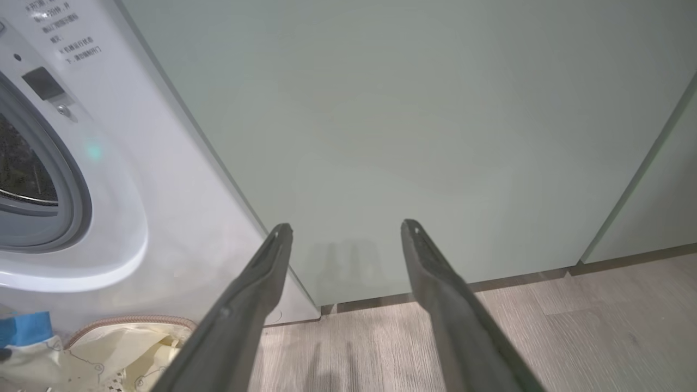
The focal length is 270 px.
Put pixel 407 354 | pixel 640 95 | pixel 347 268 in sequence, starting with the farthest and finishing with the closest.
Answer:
pixel 407 354 → pixel 347 268 → pixel 640 95

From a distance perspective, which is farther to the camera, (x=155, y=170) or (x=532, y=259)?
(x=532, y=259)

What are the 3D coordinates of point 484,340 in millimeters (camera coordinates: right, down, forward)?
(33, 34, 62)

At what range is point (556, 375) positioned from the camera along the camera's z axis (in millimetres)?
375

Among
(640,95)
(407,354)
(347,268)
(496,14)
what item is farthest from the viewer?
(407,354)

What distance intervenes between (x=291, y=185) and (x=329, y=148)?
2.20 inches

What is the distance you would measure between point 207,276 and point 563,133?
1.445 feet

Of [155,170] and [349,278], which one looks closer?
[155,170]

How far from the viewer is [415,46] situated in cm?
18.0

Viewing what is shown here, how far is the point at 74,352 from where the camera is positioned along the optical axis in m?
0.418

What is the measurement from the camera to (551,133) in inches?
9.24

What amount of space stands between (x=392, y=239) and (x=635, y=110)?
0.261 metres

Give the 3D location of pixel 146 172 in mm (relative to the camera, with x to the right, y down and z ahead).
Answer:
(-183, -22, 236)

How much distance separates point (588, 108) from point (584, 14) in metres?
0.083

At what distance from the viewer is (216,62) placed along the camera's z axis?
178 millimetres

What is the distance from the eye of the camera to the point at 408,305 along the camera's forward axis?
49.3 cm

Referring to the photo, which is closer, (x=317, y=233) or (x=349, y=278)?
(x=317, y=233)

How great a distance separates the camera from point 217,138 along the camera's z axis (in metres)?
0.216

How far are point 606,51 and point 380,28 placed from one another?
175 mm

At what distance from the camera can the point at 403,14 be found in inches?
6.54

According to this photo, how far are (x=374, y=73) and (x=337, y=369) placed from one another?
1.482ft

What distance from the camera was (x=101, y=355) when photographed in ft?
1.472

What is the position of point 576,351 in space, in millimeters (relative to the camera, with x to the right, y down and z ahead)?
(351, 239, 390)
